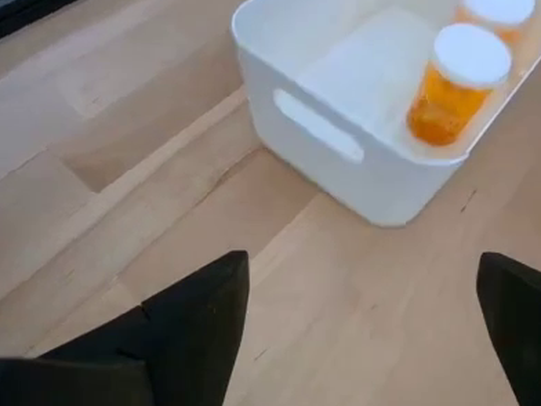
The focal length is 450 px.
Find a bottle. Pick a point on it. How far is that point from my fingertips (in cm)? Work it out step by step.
Where the fingertips would meet: at (362, 280), depth ≈ 11.0 cm
Bottle: at (469, 66), depth ≈ 24.5 cm
Ahead = object depth - fingertip depth = 24.5 - 11.0 = 13.5 cm
Right of the fingertips ≈ 7.1 cm
Down from the fingertips ≈ -9.3 cm
Total distance = √(ahead² + right² + down²) = √(13.5² + 7.1² + (-9.3)²) = 17.9 cm
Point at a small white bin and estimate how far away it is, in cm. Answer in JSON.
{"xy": [334, 31], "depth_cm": 32.3}
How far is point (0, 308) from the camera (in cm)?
21.8
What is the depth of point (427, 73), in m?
0.267
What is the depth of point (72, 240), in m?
0.240
